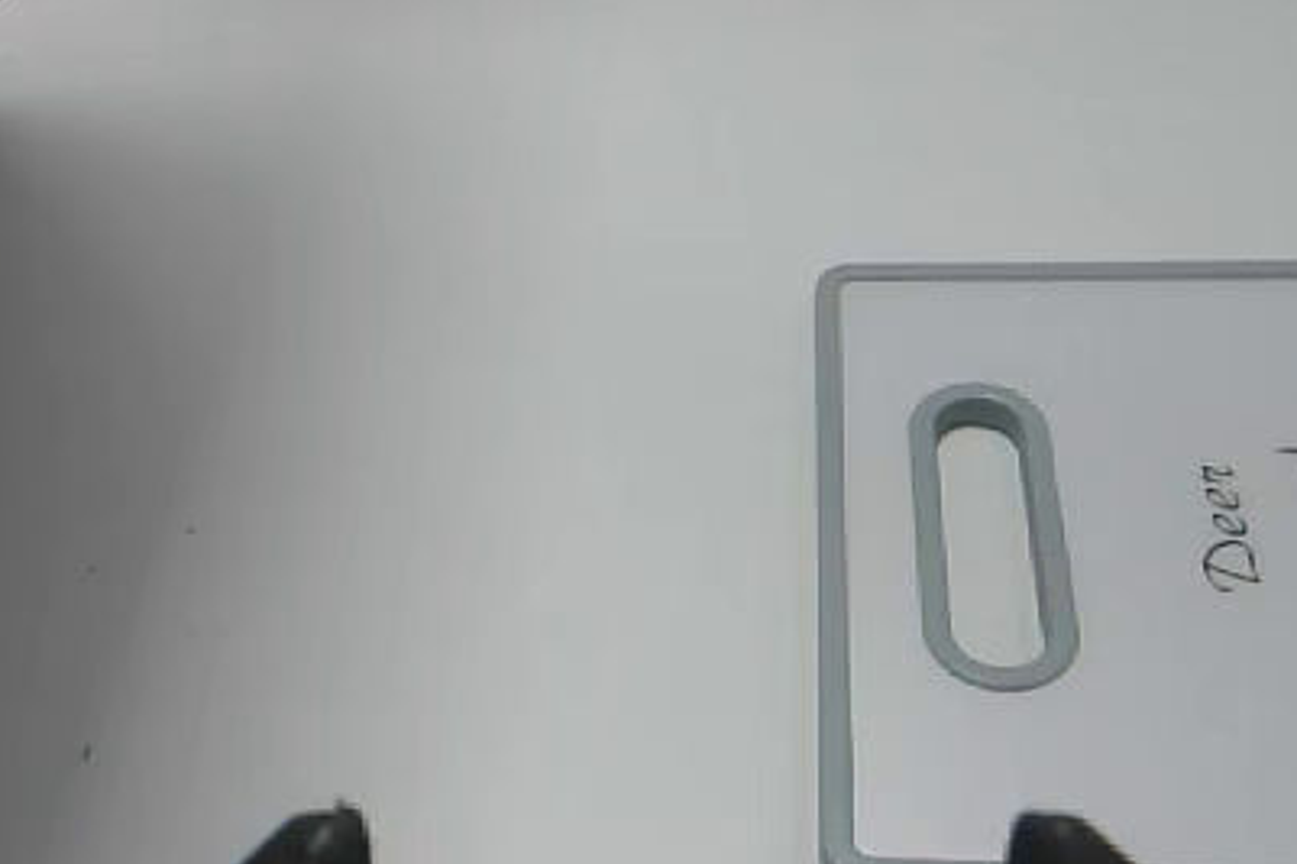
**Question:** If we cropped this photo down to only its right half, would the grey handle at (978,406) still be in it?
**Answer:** Yes

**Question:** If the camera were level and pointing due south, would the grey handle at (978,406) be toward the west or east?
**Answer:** West

